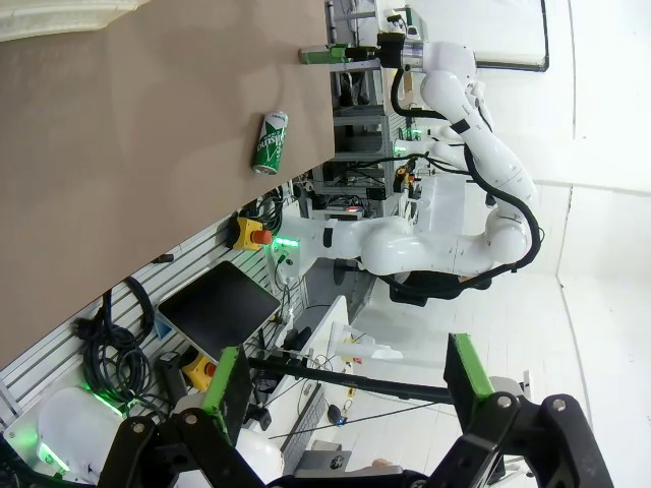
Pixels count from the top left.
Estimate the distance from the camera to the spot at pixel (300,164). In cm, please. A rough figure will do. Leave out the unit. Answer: 95
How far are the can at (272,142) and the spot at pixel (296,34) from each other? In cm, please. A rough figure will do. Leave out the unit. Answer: 36
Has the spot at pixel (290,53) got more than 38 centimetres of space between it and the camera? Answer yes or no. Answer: Yes
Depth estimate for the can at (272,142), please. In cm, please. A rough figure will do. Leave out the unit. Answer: 73
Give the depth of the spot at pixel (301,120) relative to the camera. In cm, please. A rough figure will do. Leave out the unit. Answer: 92
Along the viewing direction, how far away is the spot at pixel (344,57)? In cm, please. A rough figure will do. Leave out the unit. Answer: 82
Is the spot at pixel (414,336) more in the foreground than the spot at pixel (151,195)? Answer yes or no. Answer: No
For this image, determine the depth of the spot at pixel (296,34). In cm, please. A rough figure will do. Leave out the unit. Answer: 84
